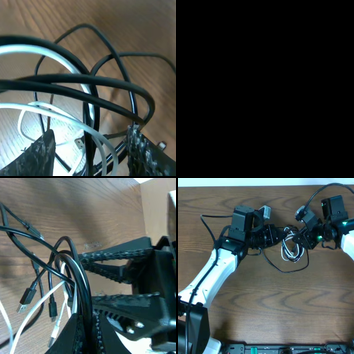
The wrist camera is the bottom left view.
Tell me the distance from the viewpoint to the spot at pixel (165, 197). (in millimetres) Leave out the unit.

757

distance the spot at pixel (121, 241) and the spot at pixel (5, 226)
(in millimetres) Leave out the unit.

430

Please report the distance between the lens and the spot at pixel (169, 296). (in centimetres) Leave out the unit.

12.5

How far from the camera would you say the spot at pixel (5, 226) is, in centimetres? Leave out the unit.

24.7

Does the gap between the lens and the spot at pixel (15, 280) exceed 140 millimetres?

yes

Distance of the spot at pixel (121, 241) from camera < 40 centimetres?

no

